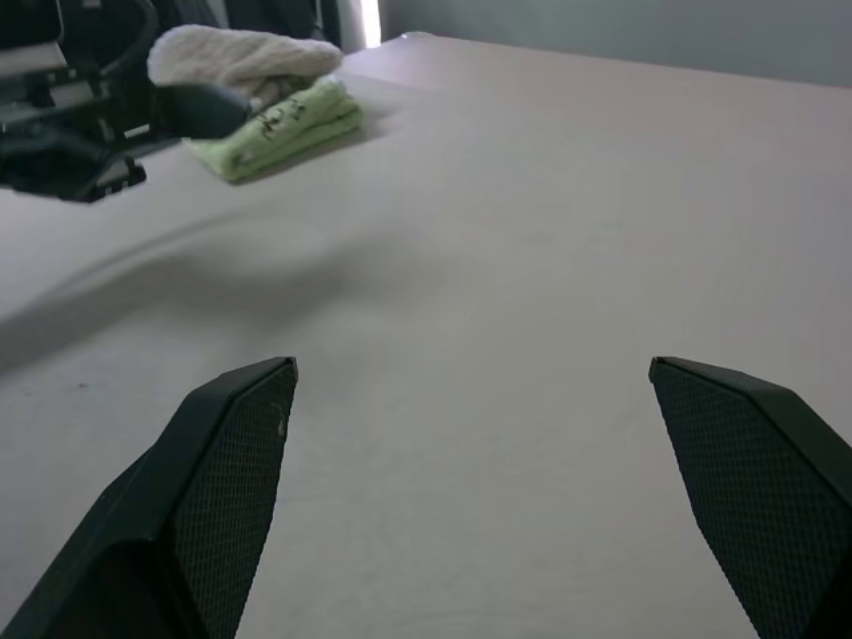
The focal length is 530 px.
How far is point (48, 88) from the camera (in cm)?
22.6
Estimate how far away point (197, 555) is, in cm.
6.1
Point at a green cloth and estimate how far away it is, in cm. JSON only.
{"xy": [317, 113], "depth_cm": 47.0}
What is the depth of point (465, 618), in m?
0.17
